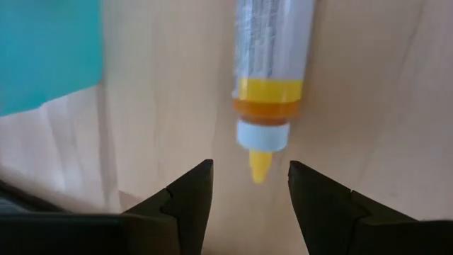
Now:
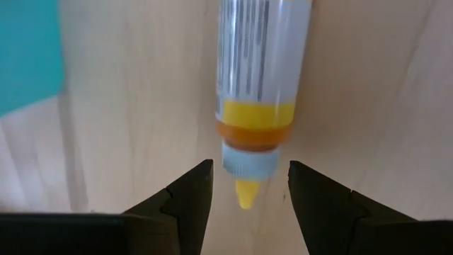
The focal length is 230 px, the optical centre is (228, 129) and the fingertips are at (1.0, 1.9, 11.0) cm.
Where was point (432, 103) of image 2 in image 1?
[430, 88]
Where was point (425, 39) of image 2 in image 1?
[420, 27]
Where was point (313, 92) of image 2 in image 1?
[318, 84]
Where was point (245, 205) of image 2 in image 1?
[258, 179]
